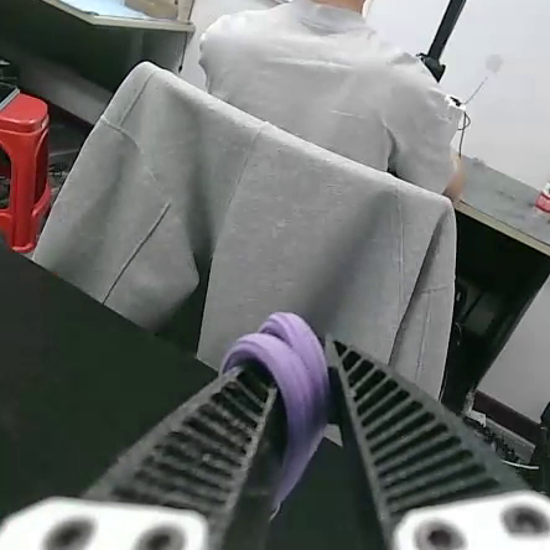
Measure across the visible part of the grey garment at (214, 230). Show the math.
Physical size: about 56.3 cm
Endpoints: (75, 167), (448, 336)
Size in pixels = sqrt((448 - 75)^2 + (336 - 167)^2) = 409 px
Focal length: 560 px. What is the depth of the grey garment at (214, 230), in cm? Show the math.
Distance from the camera = focal length * physical size / size in pixels = 560 * 56.3 / 409 = 77.1 cm
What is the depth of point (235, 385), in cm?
11.2
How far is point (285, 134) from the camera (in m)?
0.718
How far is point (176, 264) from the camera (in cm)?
81.1
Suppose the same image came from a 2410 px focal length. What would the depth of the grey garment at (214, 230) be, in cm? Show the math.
Distance from the camera = focal length * physical size / size in pixels = 2410 * 56.3 / 409 = 331.7 cm
